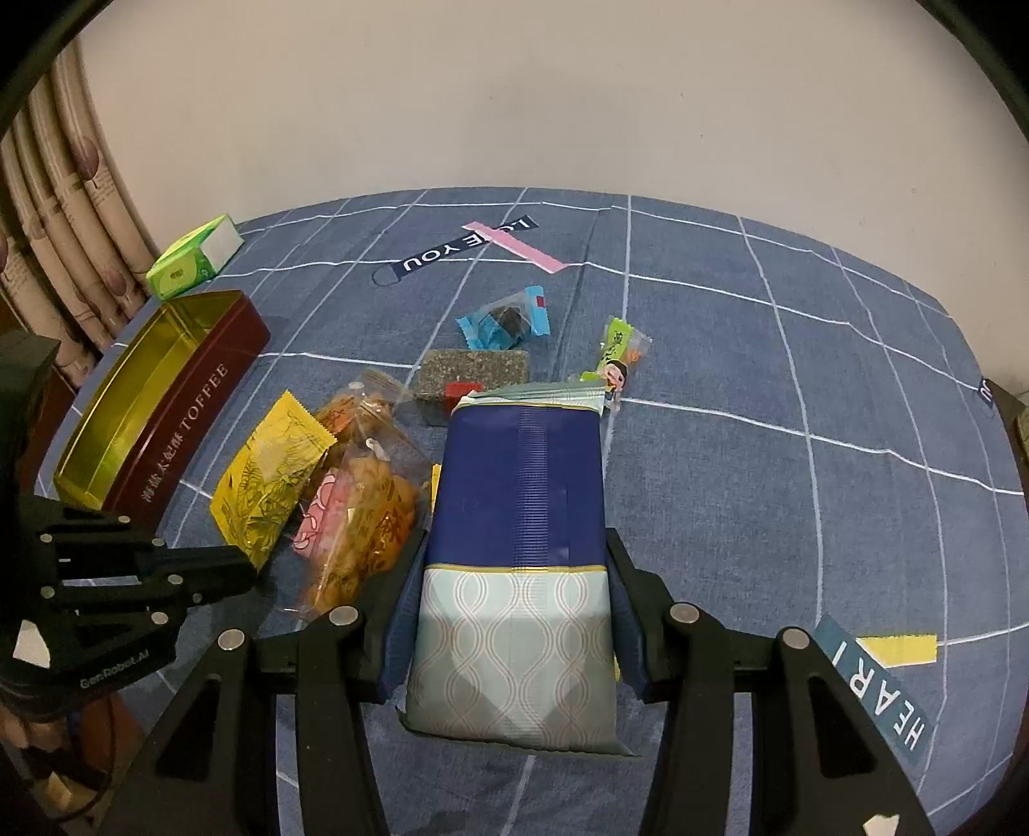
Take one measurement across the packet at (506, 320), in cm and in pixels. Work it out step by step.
True span ~ 5.4 cm
Opposite edges: (464, 335), (545, 308)
Span in the image = sqrt((545 - 464)**2 + (335 - 308)**2) = 85 px
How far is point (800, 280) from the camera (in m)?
0.27
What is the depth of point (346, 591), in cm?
13.5
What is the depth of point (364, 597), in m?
0.08
